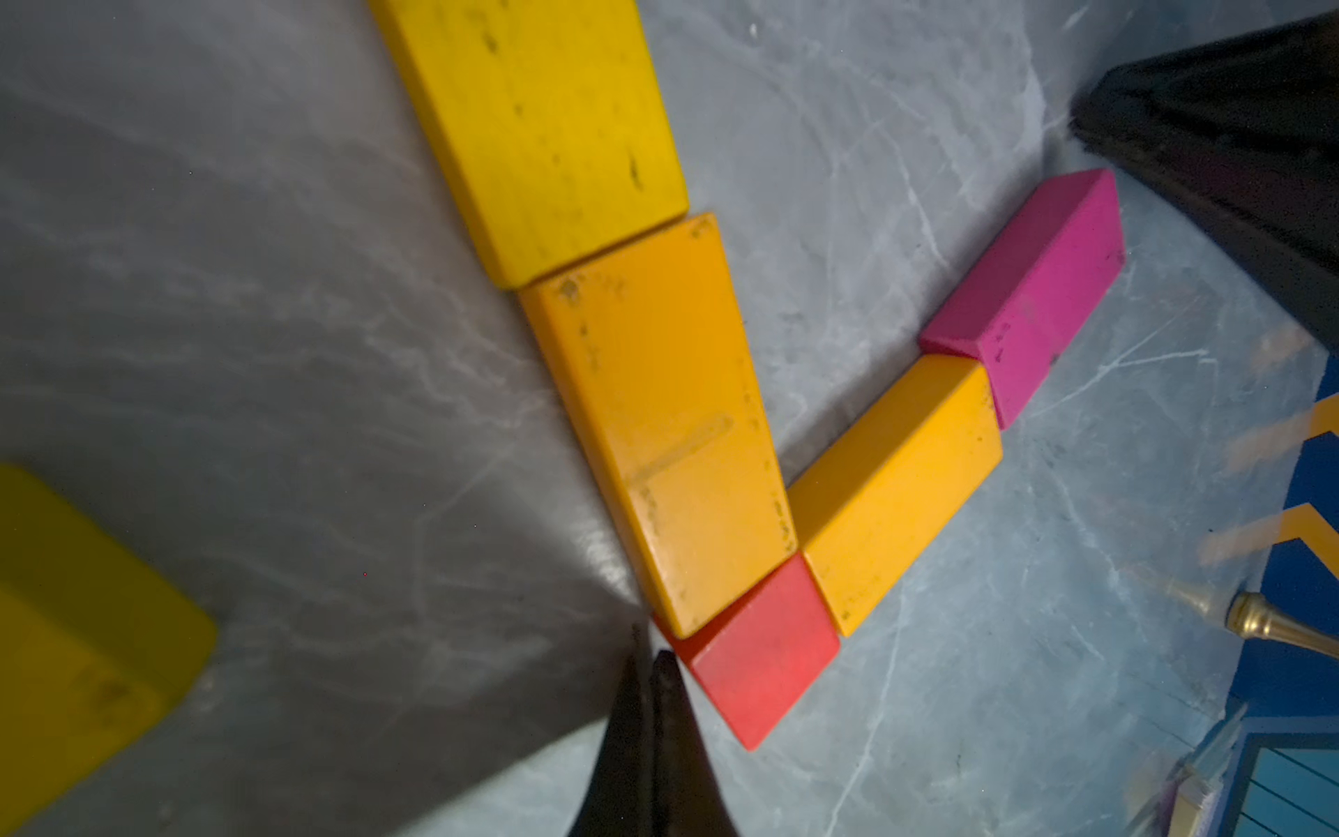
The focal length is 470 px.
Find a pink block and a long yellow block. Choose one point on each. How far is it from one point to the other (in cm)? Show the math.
Pink block: pixel (1020, 306), depth ≈ 11.2 cm
Long yellow block: pixel (881, 492), depth ≈ 10.2 cm
Difference in the image plane ≈ 5.6 cm
Depth difference = 11.2 - 10.2 = 1.0 cm
Distance = sqrt(difference in the image plane^2 + depth difference^2) = sqrt(5.6^2 + 1.0^2) = 5.7 cm
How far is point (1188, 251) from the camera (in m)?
0.181
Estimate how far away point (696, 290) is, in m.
0.073
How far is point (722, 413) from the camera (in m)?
0.079
